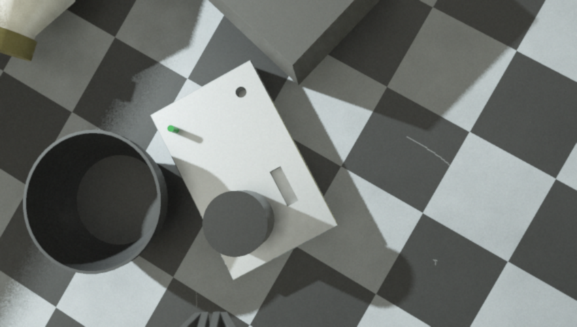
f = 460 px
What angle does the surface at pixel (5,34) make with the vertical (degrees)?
62
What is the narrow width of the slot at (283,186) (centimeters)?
0.8
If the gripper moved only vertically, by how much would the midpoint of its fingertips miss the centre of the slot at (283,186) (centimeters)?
3.1
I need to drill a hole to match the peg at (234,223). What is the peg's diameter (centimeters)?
3.6
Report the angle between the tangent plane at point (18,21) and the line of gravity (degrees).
38
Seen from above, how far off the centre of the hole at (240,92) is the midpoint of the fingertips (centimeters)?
9.4
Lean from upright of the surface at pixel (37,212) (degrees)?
7
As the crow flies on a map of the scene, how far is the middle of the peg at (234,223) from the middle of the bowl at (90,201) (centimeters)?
8.6
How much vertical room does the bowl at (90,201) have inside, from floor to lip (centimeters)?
3.6
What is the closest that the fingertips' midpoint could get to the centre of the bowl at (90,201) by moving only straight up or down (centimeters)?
11.3
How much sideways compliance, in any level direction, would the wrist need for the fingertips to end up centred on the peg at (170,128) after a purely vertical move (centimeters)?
9.6
